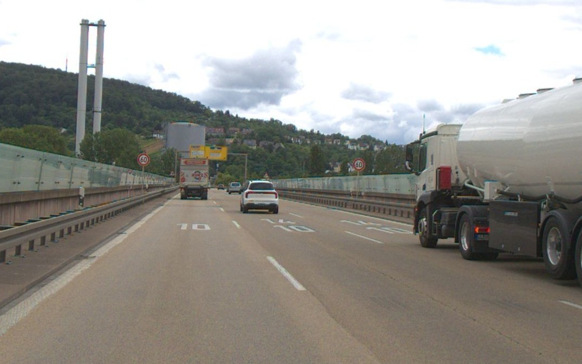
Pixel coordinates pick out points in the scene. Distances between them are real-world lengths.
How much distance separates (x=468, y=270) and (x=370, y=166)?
38.6 metres

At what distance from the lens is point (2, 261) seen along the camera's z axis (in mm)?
14798

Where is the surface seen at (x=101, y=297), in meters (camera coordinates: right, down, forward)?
(-2.55, 1.48, 11.71)

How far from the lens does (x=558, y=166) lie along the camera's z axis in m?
15.2

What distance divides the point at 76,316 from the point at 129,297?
1882 mm

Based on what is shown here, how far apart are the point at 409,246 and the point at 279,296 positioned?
1145cm

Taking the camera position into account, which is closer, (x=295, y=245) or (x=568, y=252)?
(x=568, y=252)

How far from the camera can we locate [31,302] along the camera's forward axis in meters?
10.9

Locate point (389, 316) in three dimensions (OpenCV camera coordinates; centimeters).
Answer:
(116, 152, 1061)

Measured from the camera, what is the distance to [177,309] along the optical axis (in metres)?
10.7

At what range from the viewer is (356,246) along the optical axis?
23.1 m

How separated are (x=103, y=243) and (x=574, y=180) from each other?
1181 centimetres

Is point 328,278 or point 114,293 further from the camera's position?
point 328,278

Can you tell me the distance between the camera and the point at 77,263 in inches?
647

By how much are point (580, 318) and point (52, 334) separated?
20.5 feet

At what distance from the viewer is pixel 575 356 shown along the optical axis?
27.4 feet

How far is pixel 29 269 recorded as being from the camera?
1402cm

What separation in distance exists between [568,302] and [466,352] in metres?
4.52

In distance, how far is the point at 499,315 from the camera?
11.0 metres

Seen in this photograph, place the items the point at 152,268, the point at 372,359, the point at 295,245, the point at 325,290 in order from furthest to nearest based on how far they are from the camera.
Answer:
1. the point at 295,245
2. the point at 152,268
3. the point at 325,290
4. the point at 372,359

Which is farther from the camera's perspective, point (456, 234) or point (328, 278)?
point (456, 234)

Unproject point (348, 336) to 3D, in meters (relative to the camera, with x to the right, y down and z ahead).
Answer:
(0.59, 1.51, 9.12)

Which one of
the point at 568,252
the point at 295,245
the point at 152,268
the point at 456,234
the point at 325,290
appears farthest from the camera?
the point at 295,245
